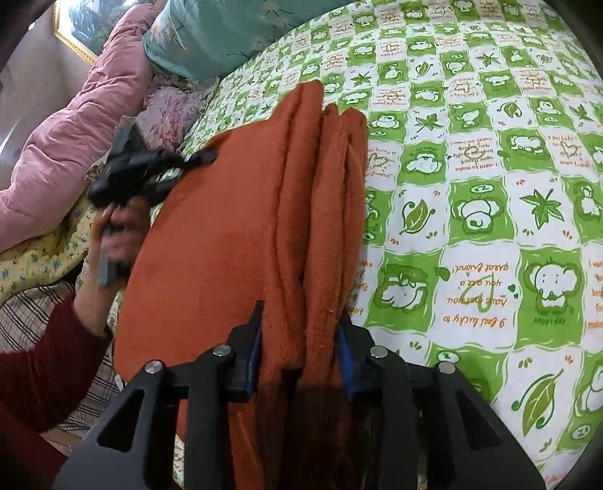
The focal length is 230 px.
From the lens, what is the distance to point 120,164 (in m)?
0.199

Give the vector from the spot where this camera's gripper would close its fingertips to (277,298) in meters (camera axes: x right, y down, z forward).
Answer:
(-0.010, -0.016, -0.033)

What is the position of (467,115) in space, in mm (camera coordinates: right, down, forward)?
(134, -108, 126)

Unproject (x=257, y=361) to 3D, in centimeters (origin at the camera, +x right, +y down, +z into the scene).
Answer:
(-1.6, 4.3, 8.2)

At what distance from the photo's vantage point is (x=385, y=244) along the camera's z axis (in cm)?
13.4

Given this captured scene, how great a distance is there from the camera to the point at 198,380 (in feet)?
0.204

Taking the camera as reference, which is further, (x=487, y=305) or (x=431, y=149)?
(x=431, y=149)

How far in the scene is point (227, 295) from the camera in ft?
0.416

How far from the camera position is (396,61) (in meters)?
0.186

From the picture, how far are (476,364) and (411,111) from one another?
20.3cm

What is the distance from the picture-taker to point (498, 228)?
0.275 ft

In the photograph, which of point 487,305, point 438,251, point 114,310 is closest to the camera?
point 487,305

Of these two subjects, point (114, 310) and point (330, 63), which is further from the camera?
point (114, 310)

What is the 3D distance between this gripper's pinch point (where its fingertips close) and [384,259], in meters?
0.058

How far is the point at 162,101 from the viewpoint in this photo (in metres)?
0.476

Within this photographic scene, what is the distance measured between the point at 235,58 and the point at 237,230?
1.698 ft

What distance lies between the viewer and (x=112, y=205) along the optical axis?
220mm

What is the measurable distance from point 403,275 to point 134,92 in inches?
31.00

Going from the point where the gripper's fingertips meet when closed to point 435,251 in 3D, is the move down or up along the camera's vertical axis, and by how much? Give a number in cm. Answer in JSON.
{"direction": "up", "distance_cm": 3.6}

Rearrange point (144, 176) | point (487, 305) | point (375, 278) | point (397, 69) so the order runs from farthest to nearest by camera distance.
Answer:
point (144, 176)
point (397, 69)
point (375, 278)
point (487, 305)

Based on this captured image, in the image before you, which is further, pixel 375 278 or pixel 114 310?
pixel 114 310

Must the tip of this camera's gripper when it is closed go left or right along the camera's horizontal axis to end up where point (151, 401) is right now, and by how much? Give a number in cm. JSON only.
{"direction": "left", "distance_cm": 4.6}

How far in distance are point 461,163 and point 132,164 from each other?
0.312 metres

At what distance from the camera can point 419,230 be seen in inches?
4.81

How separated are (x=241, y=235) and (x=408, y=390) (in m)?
0.122

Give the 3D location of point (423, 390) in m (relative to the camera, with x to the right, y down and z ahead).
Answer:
(0.044, 0.049, 0.062)
